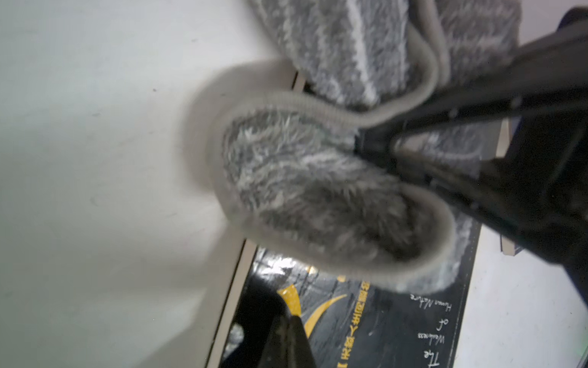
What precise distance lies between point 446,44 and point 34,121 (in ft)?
0.410

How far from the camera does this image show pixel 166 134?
8.4 centimetres

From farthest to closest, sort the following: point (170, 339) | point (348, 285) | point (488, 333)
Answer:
point (488, 333), point (348, 285), point (170, 339)

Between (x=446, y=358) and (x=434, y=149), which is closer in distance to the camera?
(x=434, y=149)

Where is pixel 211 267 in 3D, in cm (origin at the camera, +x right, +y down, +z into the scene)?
(-3.1, 2.9, 9.6)

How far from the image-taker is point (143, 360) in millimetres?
87

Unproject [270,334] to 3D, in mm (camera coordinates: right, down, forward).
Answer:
(-8, 46, 83)

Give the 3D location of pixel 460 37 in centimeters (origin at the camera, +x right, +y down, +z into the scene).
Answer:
(5.4, -4.5, 8.4)

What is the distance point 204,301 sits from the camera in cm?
9.5

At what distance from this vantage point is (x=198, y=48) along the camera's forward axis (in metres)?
0.085

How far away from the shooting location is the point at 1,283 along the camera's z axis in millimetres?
69

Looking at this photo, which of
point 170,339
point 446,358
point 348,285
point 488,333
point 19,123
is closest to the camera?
point 19,123

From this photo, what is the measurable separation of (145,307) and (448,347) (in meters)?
0.169

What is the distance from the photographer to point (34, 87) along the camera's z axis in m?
0.069

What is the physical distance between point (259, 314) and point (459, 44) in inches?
4.46

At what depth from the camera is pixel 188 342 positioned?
3.68 inches

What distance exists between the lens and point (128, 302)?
8.4 centimetres

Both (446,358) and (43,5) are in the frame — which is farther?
(446,358)

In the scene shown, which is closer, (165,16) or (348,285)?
(165,16)

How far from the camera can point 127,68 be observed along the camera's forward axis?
77 millimetres

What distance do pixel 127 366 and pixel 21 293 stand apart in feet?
0.124

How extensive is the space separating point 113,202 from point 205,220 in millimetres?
29

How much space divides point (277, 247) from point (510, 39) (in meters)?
0.102
